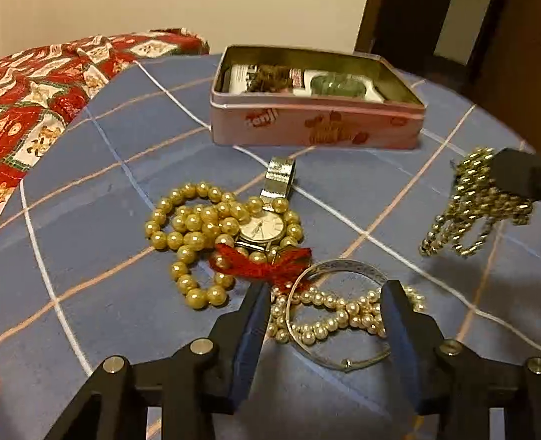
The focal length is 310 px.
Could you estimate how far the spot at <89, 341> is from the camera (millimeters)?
132 mm
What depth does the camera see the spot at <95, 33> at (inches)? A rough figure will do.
50 in
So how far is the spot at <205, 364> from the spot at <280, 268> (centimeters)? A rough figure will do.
10 cm
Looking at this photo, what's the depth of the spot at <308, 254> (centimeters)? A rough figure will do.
18 cm
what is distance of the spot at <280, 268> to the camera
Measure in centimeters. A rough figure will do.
17 cm
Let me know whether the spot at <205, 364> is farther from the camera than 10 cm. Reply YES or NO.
NO
